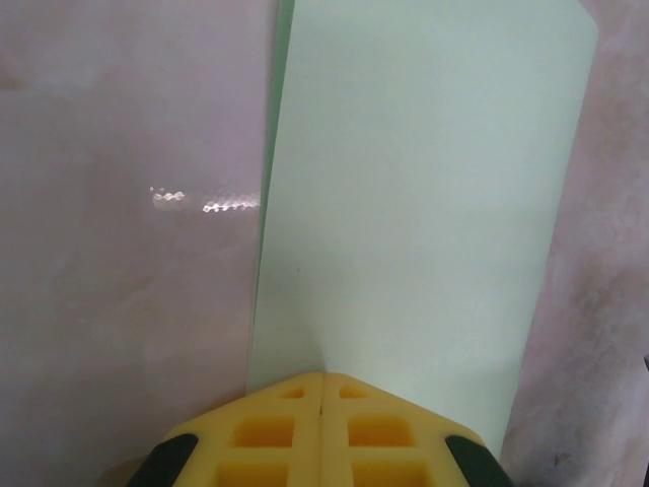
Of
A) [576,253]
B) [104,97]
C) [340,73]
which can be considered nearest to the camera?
[104,97]

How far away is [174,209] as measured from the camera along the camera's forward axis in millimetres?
69

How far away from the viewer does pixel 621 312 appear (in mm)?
179

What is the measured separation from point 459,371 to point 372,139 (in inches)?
3.01

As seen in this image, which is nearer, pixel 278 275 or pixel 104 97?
pixel 104 97

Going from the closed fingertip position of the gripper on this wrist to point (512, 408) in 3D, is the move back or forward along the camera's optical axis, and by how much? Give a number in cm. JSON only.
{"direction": "forward", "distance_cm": 4.8}

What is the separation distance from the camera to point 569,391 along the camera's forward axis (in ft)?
0.54

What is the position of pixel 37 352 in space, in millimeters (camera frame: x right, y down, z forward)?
(-44, 16, 61)

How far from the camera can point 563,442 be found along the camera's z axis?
170mm

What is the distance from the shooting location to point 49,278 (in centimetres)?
6.0

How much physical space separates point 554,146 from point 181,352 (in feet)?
0.41

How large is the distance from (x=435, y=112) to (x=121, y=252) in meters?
0.08

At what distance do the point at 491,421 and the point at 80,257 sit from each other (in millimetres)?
135

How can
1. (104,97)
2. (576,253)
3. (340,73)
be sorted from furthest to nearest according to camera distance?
(576,253), (340,73), (104,97)

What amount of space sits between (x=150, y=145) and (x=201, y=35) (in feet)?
0.07

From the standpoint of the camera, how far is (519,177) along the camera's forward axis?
12.0 centimetres

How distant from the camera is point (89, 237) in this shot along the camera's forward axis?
62 mm

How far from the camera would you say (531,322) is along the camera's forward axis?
139 millimetres

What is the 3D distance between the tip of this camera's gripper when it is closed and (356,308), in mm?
21

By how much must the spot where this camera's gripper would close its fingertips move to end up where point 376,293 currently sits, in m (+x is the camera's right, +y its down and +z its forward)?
(0.013, -0.023, 0.004)

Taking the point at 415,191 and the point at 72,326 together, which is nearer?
the point at 72,326

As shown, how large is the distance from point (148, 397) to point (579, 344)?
0.542 feet

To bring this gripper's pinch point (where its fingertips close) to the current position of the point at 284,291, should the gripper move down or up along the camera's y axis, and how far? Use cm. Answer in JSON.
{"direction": "up", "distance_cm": 2.5}

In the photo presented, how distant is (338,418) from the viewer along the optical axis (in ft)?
0.23

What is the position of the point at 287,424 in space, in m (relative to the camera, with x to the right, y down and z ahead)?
(-0.005, 0.032, 0.071)

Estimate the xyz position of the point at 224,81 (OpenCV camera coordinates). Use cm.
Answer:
(-1.6, -2.9, 6.9)
